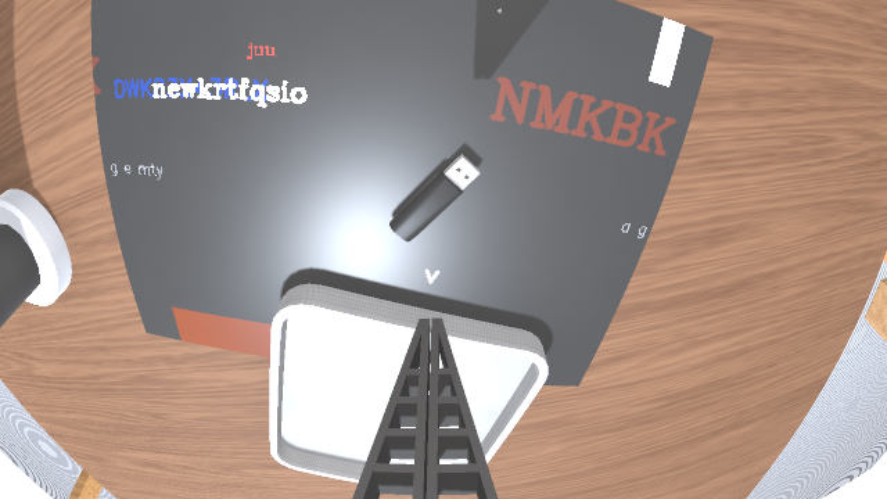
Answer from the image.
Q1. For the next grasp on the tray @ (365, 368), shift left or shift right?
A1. For the tray @ (365, 368), it's left.

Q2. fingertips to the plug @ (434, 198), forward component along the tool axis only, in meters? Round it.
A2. That'd be 0.09 meters.

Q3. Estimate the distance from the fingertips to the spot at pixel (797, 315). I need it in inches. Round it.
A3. Roughly 13 inches.

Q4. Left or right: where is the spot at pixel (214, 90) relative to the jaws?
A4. Hmm, left.

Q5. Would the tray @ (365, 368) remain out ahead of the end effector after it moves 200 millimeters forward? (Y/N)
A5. N.

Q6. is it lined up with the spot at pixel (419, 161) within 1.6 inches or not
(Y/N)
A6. Y.

